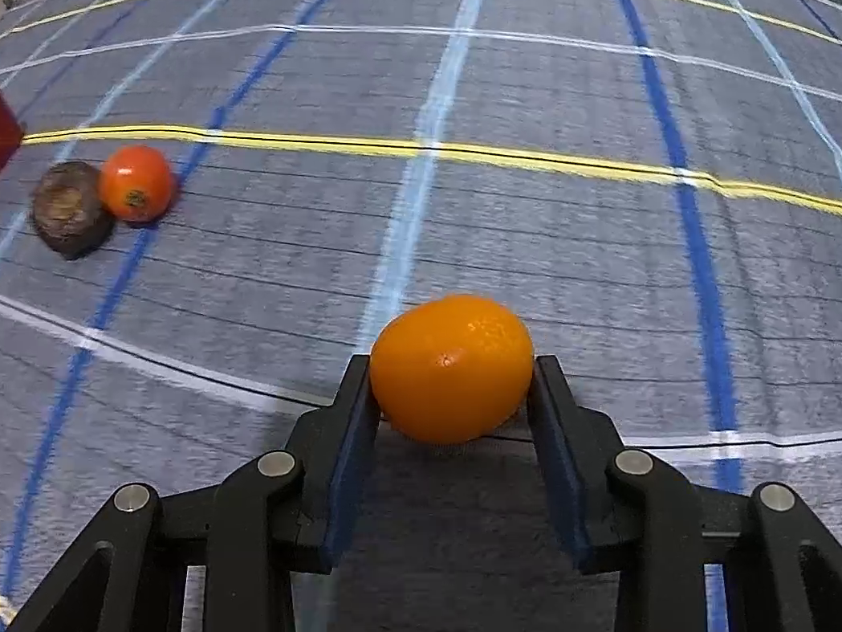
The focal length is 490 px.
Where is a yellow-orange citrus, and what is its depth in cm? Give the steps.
Pixel: (452, 369)
Opposite edges: (429, 302), (476, 439)
Size in the image = sqrt((476 - 429)^2 + (439 - 302)^2) = 145 px
Real size: about 3.2 cm
Depth = focal length * real size / size in the image = 490 * 3.2 / 145 = 10.8 cm
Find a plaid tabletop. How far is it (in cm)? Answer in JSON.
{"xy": [616, 83], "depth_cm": 22.9}
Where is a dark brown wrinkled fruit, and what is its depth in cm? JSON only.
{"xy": [72, 208], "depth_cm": 15.5}
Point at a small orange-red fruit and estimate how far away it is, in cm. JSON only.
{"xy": [136, 181], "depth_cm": 15.9}
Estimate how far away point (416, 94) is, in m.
0.22
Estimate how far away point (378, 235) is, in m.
0.17
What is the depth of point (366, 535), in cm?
10.7
